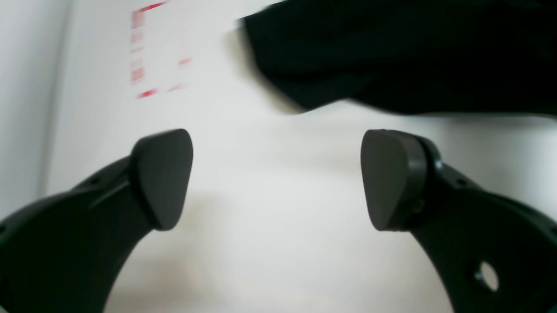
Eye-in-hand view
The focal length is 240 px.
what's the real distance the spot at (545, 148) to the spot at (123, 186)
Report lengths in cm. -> The spot at (545, 148) and the spot at (123, 186) are 28.4 centimeters apart.
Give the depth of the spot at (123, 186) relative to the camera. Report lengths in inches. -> The camera sees the spot at (123, 186) at a depth of 2.7 inches.
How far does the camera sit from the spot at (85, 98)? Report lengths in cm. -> Looking through the camera, the spot at (85, 98) is about 35.4 centimeters away.
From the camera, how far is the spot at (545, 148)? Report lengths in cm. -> The camera sees the spot at (545, 148) at a depth of 18.6 centimeters.
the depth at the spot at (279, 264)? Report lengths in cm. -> The spot at (279, 264) has a depth from the camera of 21.6 centimeters.
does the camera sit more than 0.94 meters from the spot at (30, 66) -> no
